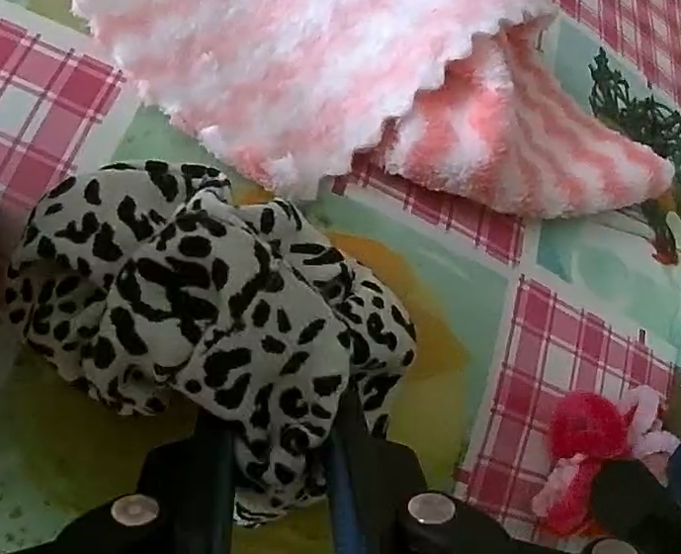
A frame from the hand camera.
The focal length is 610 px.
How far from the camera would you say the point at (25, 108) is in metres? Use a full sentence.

The point at (25, 108) has a depth from the camera of 0.128 m.

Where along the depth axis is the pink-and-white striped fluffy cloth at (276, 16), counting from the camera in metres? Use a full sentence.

From the lens, the pink-and-white striped fluffy cloth at (276, 16) is about 0.151 m away.

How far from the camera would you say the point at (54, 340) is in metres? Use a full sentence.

The point at (54, 340) lies at roughly 0.103 m from the camera.

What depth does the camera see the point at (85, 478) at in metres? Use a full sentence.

The distance between the lens and the point at (85, 478) is 0.118 m.

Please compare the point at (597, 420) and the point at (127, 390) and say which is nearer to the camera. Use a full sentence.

Comparing the point at (597, 420) with the point at (127, 390), the nearer to the camera is the point at (127, 390).

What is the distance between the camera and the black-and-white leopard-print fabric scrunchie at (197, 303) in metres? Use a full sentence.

The camera sees the black-and-white leopard-print fabric scrunchie at (197, 303) at a depth of 0.096 m.

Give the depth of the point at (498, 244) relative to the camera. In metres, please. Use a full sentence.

The point at (498, 244) is at a depth of 0.176 m.

